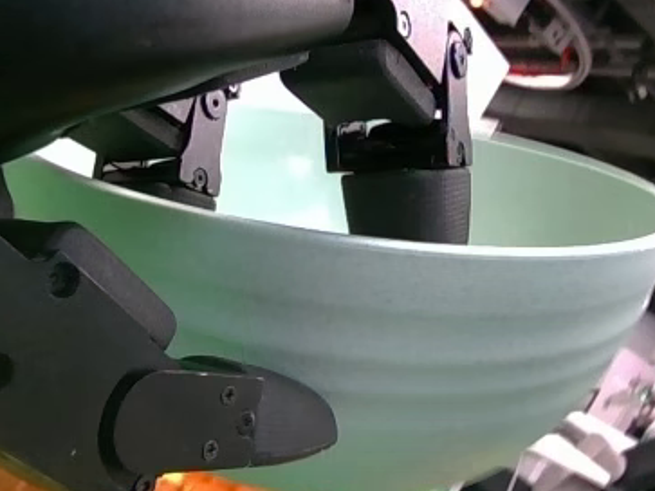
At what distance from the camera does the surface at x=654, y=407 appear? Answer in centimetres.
Approx. 234.9 cm
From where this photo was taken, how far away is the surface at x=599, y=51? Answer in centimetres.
Approx. 469.9 cm
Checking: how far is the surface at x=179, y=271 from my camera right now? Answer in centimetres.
Approx. 14.5 cm
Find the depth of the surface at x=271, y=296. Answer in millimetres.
Approx. 143 mm
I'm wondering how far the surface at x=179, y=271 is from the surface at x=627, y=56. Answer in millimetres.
Approx. 5091 mm
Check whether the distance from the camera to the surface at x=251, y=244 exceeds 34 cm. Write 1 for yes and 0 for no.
0
